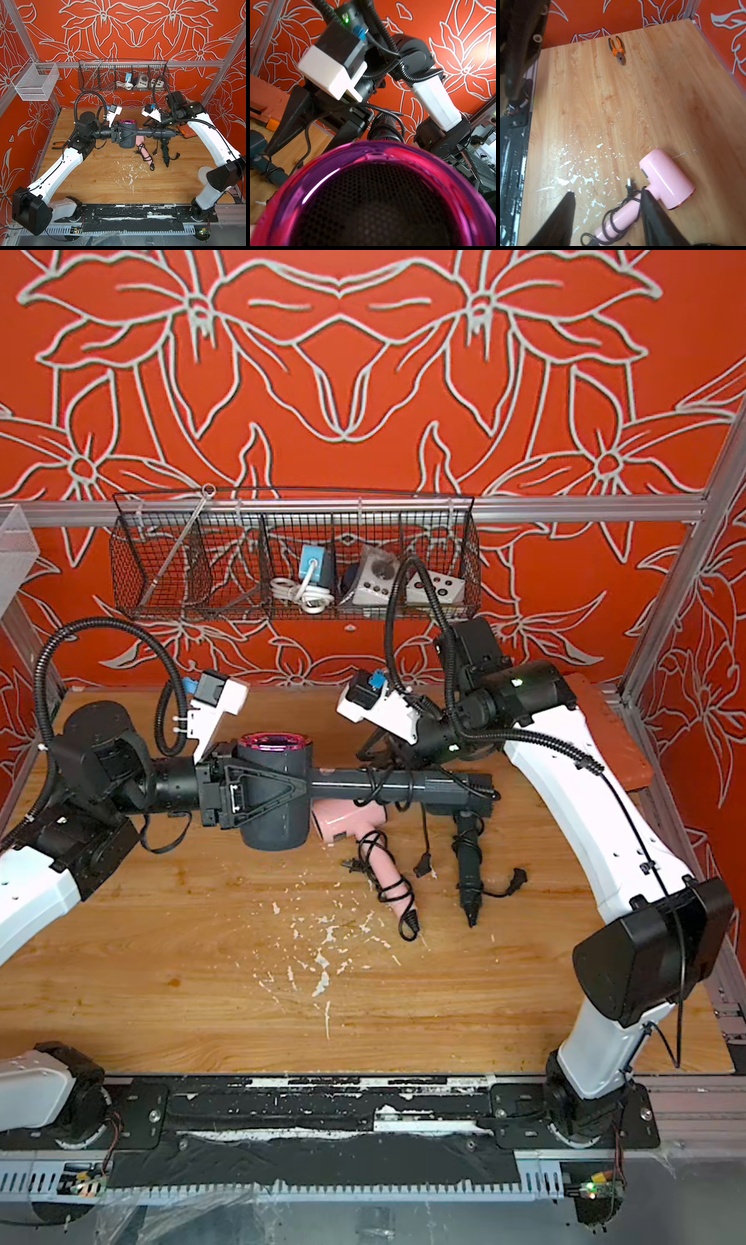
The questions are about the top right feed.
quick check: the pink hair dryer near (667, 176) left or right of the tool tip right
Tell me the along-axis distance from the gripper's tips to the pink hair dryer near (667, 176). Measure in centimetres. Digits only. 15.7
